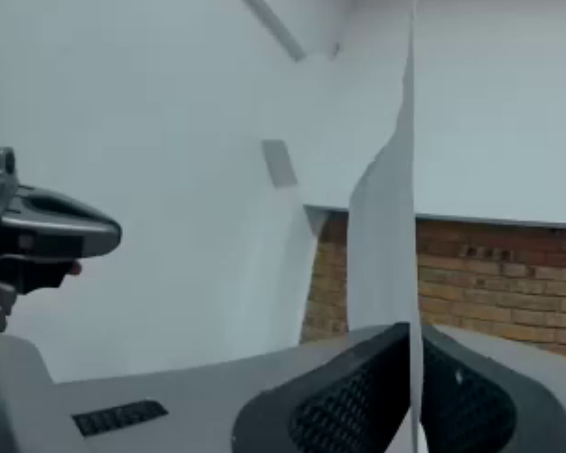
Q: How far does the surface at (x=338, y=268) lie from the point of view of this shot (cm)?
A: 129.7 cm.
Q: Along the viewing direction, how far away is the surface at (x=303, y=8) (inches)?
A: 48.7 in.
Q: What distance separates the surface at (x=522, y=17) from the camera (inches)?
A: 30.6 in.
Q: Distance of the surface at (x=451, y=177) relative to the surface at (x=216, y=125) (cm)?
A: 94.6 cm.
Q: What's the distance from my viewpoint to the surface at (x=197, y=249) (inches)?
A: 45.6 in.
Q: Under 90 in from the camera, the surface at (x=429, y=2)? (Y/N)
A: Y.
